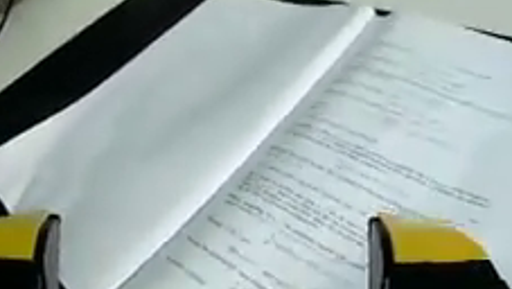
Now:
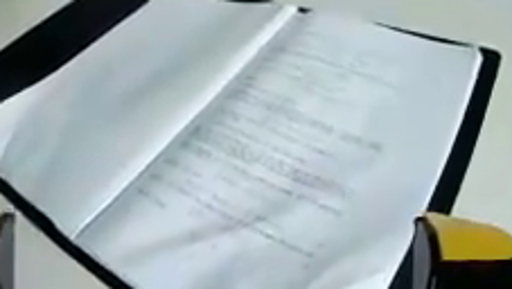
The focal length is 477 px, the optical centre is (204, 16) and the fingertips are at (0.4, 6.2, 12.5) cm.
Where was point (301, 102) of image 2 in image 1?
[381, 140]
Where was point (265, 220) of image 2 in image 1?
out of view
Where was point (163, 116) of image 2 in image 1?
[208, 156]
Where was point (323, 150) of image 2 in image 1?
[411, 207]
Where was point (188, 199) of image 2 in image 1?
[232, 274]
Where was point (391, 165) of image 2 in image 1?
[500, 224]
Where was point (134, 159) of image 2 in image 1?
[168, 215]
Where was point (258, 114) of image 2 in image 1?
[326, 156]
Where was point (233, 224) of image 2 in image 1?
out of view
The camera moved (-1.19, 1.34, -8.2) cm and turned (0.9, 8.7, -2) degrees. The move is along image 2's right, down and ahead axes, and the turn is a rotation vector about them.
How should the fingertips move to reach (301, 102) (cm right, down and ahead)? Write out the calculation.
Match in image 1: (381, 140)
Lens distortion: too large to triangulate
Depth: about 35.1 cm
Right of the camera: about 7.3 cm
Down from the camera: about 6.5 cm
Offset = (right, down, depth) - fingertips = (7.3, 6.5, 35.1) - (0.4, 6.2, 12.5) = (6.9, 0.3, 22.6) cm
Would closing now pinch that exact spot? no
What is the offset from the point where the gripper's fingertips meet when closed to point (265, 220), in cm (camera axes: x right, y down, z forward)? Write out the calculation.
Match in image 1: out of view, so can't triangulate
Depth: about 27.1 cm
Right of the camera: about 3.7 cm
Down from the camera: about 12.4 cm
Offset = (right, down, depth) - fingertips = (3.7, 12.4, 27.1) - (0.4, 6.2, 12.5) = (3.3, 6.2, 14.6) cm
Would closing now pinch that exact spot? no
